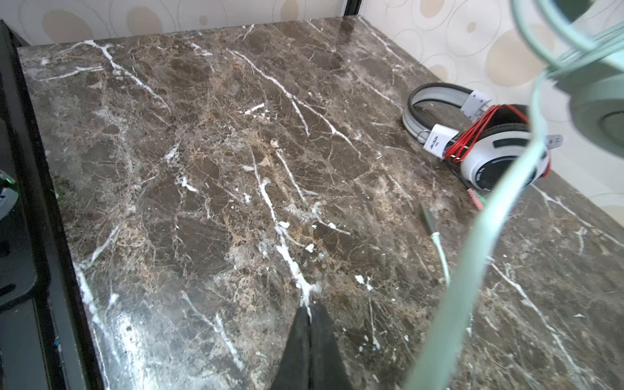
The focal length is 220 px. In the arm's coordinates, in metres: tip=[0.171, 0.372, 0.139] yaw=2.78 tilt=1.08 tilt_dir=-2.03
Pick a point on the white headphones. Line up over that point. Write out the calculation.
White headphones: pixel (496, 158)
Spot straight below the gripper: (281, 335)
Gap right in the picture ≈ 0.269 m
Gap up in the picture ≈ 0.190 m
Picture right, in the arm's axes = (cos(yaw), sin(yaw)) = (cos(2.78), sin(2.78)) = (-0.935, 0.354)
Picture up, in the arm's axes = (-sin(yaw), cos(yaw)) = (-0.354, -0.935)
Move = gap right × picture right + gap up × picture up = 0.269 × (-0.935, 0.354) + 0.190 × (-0.354, -0.935) = (-0.319, -0.082) m
Goal = tip + move = (0.171, 0.372) + (-0.319, -0.082) = (-0.148, 0.290) m
Length of the move = √((-0.319)² + (-0.082)²) = 0.329 m
Lined up before moving (within 0.02 m)? 0.329 ≥ 0.02, so no
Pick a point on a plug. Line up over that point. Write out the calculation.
Plug: pixel (429, 219)
Spot straight below the gripper: (281, 335)
Gap right in the picture ≈ 0.195 m
Gap up in the picture ≈ 0.131 m
Picture right, in the arm's axes = (cos(yaw), sin(yaw)) = (cos(2.78), sin(2.78)) = (-0.935, 0.354)
Picture up, in the arm's axes = (-sin(yaw), cos(yaw)) = (-0.354, -0.935)
Move = gap right × picture right + gap up × picture up = 0.195 × (-0.935, 0.354) + 0.131 × (-0.354, -0.935) = (-0.229, -0.053) m
Goal = tip + move = (0.171, 0.372) + (-0.229, -0.053) = (-0.058, 0.319) m
Length of the move = √((-0.229)² + (-0.053)²) = 0.235 m
Lined up before moving (within 0.02 m)? 0.235 ≥ 0.02, so no
